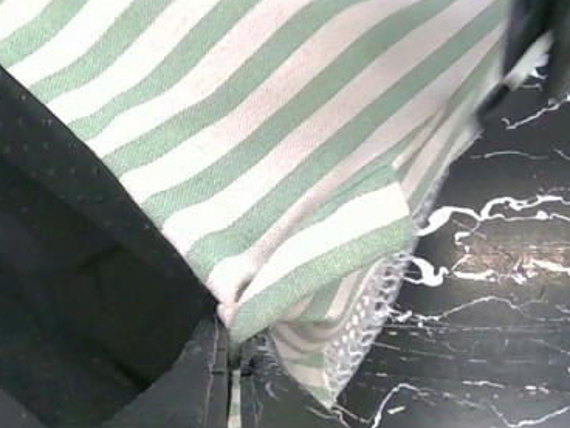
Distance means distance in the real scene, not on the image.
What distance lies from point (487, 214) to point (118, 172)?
1.153 feet

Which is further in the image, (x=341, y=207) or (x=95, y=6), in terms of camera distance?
(x=95, y=6)

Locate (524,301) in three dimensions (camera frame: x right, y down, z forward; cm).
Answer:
(16.1, 6.0, 41.6)

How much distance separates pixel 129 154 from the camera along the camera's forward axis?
0.160 metres

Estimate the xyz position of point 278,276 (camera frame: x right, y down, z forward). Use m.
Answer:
(-0.002, 0.014, 0.132)

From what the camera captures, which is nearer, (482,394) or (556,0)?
(556,0)

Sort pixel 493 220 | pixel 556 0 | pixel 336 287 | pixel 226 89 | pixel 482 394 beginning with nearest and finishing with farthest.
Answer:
pixel 556 0, pixel 336 287, pixel 226 89, pixel 482 394, pixel 493 220

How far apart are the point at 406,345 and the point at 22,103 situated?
1.006 ft

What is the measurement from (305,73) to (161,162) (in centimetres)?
4.8

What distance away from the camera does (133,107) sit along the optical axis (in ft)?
0.547

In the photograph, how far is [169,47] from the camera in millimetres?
173

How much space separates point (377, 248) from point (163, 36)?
0.088 metres

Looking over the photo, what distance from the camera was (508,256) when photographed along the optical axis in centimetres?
43.4

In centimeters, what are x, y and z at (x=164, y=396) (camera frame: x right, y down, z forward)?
(-1.9, 2.9, 9.2)

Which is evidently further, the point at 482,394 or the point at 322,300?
the point at 482,394

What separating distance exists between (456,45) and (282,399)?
12.8 centimetres

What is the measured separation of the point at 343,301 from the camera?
15.1 centimetres

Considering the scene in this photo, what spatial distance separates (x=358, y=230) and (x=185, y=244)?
4.1 cm

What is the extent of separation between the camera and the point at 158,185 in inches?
6.11

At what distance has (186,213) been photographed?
0.151 metres

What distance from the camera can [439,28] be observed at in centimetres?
18.5

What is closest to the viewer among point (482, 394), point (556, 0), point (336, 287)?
point (556, 0)

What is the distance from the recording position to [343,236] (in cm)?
13.7
